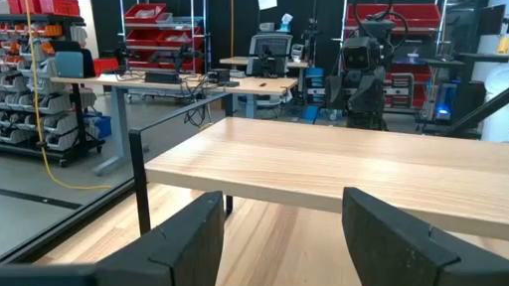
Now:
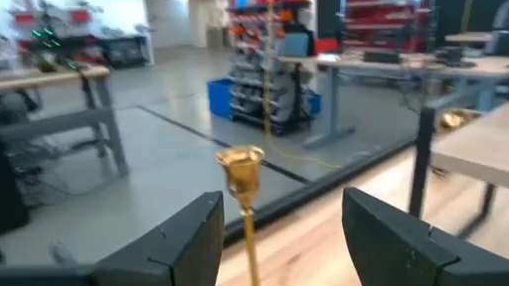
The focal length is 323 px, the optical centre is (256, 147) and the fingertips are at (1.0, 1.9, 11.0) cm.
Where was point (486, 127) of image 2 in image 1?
[200, 140]
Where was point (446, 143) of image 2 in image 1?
[161, 157]
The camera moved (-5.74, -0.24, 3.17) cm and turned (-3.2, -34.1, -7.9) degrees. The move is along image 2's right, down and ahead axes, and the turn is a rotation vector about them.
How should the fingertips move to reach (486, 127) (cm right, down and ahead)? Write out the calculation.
In image 1: (200, 140)
Lens distortion: small
With the camera's turn undone = (200, 140) rotated by (3.2, 34.1, 7.9) degrees = (404, 126)
Disparity in x = 404 - 486 = -82 px
Pixels from centre = 404 - 256 = 148 px
Depth = (focal length × move right - pixels from centre × move ahead) / disparity = (323 × (-5.74) - 148 × 3.17) / (-82) = (-1854.02 - 469.16) / (-82) = -2323.18 / (-82) = 28.3 cm
Right of the camera ≈ 20.5 cm
Down from the camera ≈ -1.8 cm
From the fingertips = (right, down, depth) - fingertips = (20.5, -1.8, 28.3) - (1.0, 1.9, 11.0) = (19.5, -3.7, 17.3) cm
Between the fingers? no
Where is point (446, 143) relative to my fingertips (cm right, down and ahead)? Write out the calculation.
In image 1: (161, 157)
Lens distortion: small
With the camera's turn undone = (161, 157) rotated by (3.2, 34.1, 7.9) degrees = (359, 139)
Disparity in x = 359 - 446 = -87 px
Pixels from centre = 359 - 256 = 103 px
Depth = (focal length × move right - pixels from centre × move ahead) / disparity = (323 × (-5.74) - 103 × 3.17) / (-87) = (-1854.02 - 326.51) / (-87) = -2180.53 / (-87) = 25.1 cm
Right of the camera ≈ 15.0 cm
Down from the camera ≈ -0.3 cm
From the fingertips = (right, down, depth) - fingertips = (15.0, -0.3, 25.1) - (1.0, 1.9, 11.0) = (14.0, -2.2, 14.1) cm
Between the fingers? no
